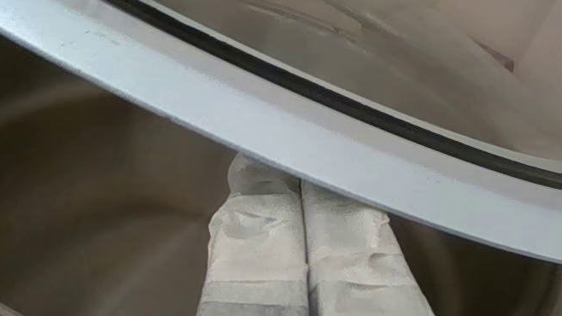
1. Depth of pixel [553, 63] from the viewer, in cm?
37.7
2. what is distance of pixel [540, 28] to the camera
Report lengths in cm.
37.8
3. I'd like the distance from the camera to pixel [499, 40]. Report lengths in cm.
39.8
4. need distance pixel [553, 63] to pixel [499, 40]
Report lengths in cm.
4.0
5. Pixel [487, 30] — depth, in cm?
40.2
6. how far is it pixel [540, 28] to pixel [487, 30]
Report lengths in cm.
3.6
